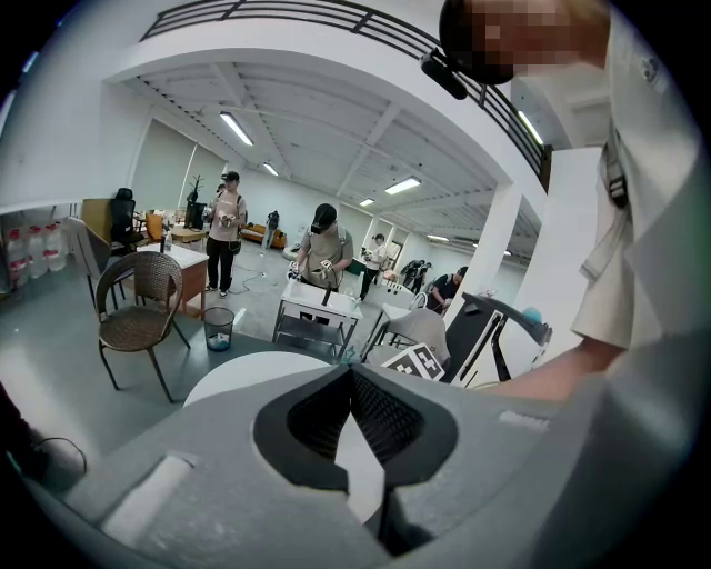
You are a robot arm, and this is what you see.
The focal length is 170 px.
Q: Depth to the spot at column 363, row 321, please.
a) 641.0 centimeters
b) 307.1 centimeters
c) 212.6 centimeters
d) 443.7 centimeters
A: b) 307.1 centimeters
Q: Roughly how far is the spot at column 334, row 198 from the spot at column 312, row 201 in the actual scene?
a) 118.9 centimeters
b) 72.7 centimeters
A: b) 72.7 centimeters
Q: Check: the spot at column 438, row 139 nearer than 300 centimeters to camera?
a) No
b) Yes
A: b) Yes
